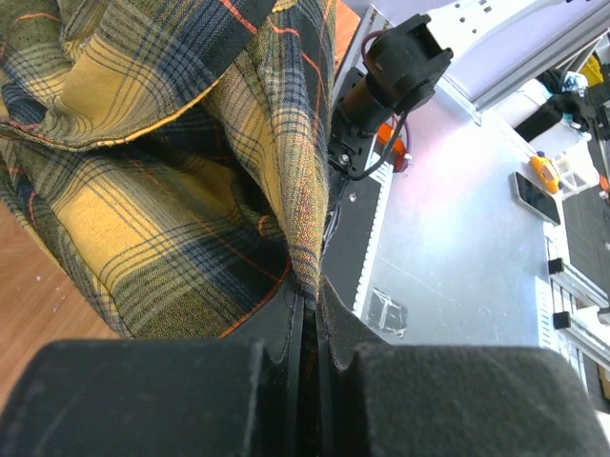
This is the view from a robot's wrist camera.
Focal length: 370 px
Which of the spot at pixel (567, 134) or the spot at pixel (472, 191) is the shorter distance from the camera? the spot at pixel (472, 191)
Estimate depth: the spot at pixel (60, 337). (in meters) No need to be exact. 0.26 meters
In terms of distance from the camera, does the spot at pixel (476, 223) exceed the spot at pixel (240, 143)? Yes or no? yes
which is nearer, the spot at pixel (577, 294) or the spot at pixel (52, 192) the spot at pixel (52, 192)
